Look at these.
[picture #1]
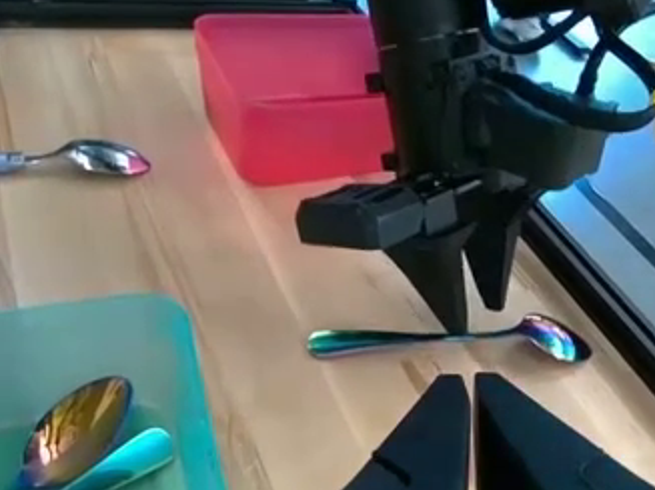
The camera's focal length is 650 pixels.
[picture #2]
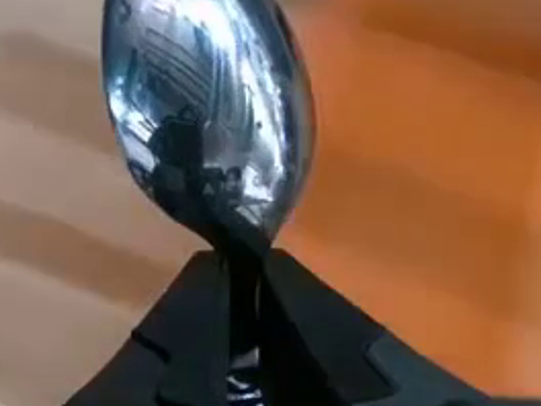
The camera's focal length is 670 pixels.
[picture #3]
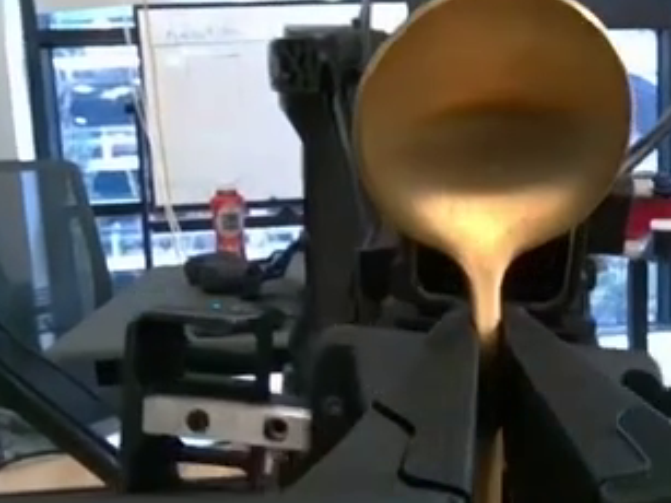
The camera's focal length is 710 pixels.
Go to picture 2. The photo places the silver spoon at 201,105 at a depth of 8.8 centimeters.
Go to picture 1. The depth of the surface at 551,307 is 41.0 centimeters.
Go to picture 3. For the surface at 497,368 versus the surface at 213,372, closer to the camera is the surface at 497,368.
